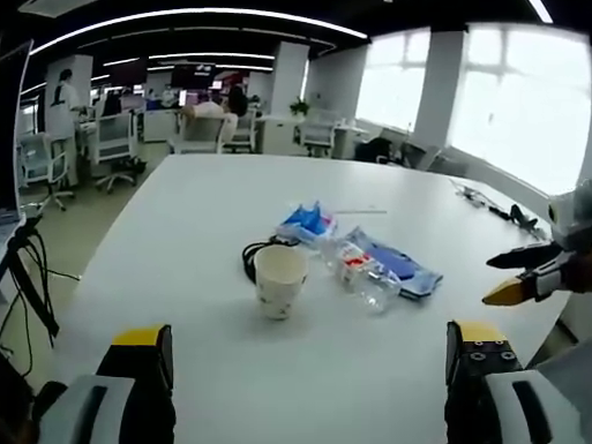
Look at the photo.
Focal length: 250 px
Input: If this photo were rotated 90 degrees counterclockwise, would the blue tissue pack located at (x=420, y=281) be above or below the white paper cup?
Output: above
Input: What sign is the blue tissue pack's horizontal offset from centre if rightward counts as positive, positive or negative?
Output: positive
